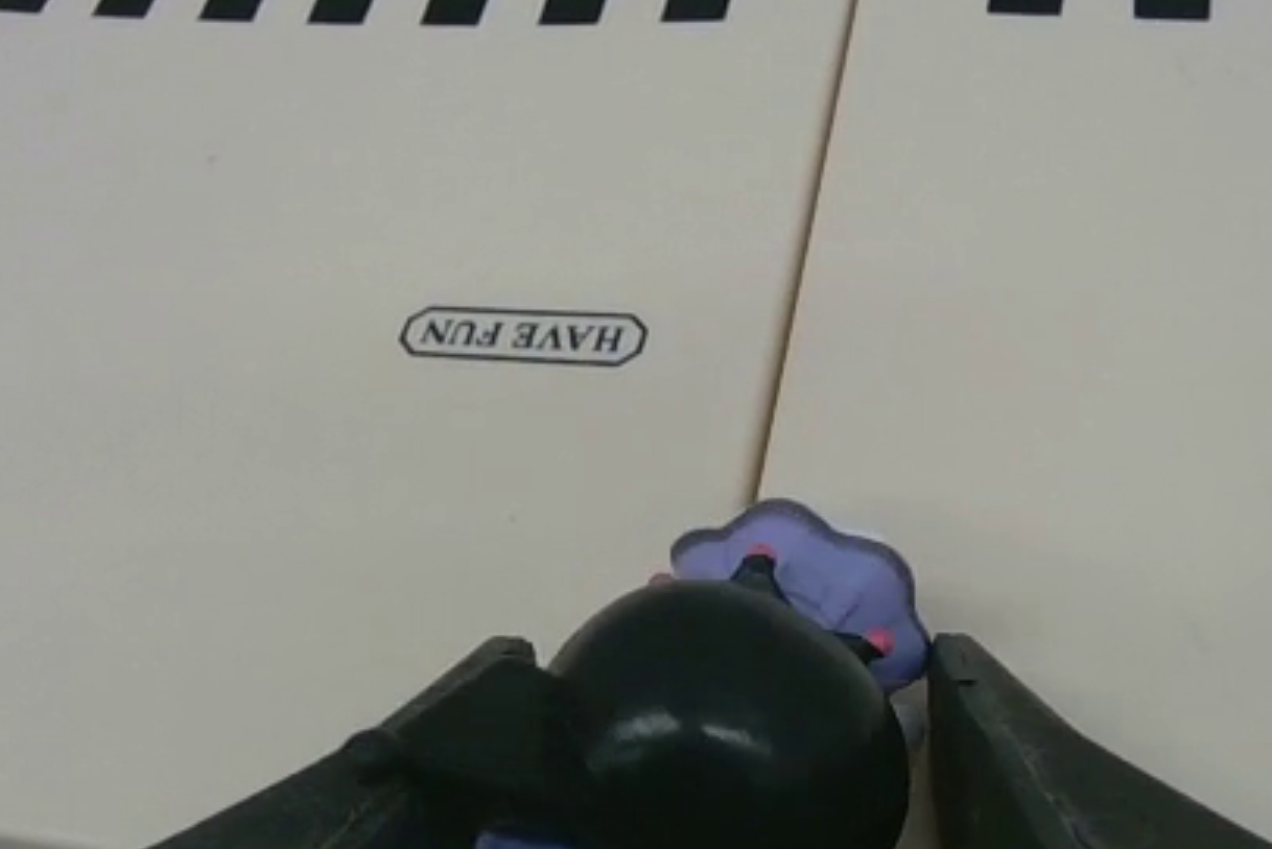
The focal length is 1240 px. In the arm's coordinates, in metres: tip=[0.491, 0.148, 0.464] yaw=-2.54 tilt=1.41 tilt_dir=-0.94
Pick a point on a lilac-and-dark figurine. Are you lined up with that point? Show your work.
Lilac-and-dark figurine: pixel (725, 750)
Spot straight below the gripper: (729, 661)
Offset right in the picture ~ 0.006 m
Offset up in the picture ~ -0.022 m
Picture right, in the arm's axes = (cos(yaw), sin(yaw)) = (cos(-2.54), sin(-2.54)) = (-0.824, -0.566)
Picture up, in the arm's axes = (-sin(yaw), cos(yaw)) = (0.566, -0.824)
Move = offset right * picture right + offset up * picture up = 0.006 * (-0.824, -0.566) + (-0.022) * (0.566, -0.824) = (-0.017, 0.015) m
New position = tip + move = (0.491, 0.148) + (-0.017, 0.015) = (0.474, 0.163) m
Length of the move = sqrt((-0.017)**2 + 0.015**2) = 0.023 m
Lined up (within 0.02 m)? 0.023 >= 0.02, so no
